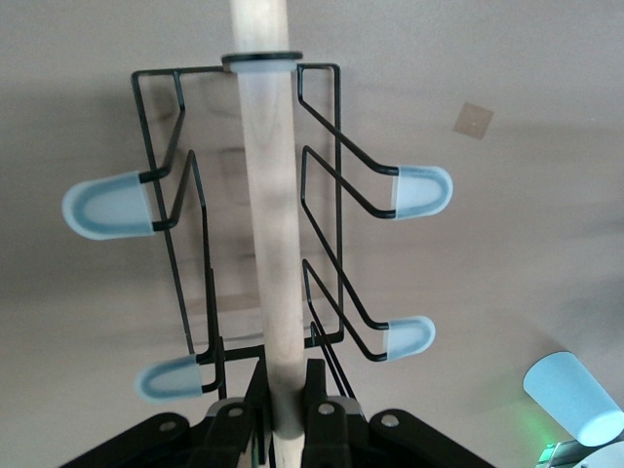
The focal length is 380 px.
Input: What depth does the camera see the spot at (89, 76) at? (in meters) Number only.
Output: 0.236
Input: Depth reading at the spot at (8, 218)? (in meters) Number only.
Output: 0.265
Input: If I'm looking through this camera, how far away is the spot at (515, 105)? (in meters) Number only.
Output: 0.305
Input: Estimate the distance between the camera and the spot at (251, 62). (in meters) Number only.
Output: 0.085
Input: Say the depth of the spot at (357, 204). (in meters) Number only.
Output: 0.316
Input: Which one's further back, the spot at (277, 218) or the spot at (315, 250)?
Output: spot at (315, 250)
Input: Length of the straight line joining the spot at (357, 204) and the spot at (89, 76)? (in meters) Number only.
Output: 0.208
